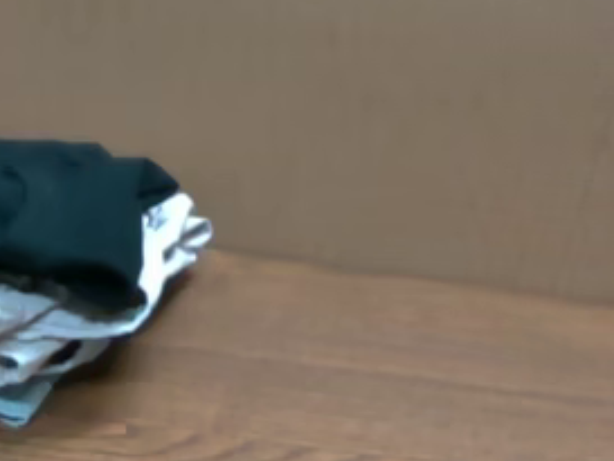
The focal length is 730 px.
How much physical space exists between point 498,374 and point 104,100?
0.369 meters

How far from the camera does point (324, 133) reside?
23.54 inches

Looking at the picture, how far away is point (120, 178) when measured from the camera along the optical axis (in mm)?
413

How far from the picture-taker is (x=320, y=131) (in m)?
0.597

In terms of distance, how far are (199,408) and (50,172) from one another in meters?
0.157

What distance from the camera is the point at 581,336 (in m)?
0.578

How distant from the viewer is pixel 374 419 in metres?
0.437

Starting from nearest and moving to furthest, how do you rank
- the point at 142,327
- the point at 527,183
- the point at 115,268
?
the point at 115,268 < the point at 142,327 < the point at 527,183

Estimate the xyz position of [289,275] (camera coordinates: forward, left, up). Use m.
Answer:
(0.609, 0.015, -0.038)

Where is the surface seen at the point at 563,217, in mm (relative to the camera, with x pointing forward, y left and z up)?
(619, -217, 11)

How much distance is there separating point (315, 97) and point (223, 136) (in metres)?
0.081

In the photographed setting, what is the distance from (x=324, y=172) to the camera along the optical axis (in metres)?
0.610

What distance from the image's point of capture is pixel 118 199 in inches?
15.47

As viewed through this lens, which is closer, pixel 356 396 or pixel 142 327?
pixel 356 396

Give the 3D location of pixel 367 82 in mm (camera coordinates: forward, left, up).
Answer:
(580, -47, 115)

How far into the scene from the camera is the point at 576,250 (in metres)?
0.632

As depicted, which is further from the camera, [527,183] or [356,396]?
[527,183]

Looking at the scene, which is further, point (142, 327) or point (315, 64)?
point (315, 64)

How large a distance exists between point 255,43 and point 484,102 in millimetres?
184

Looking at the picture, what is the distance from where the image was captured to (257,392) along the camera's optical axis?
17.64 inches

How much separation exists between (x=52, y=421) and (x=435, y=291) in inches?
13.35

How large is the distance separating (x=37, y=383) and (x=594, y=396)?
363 mm

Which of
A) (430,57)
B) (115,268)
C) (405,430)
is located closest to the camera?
(115,268)
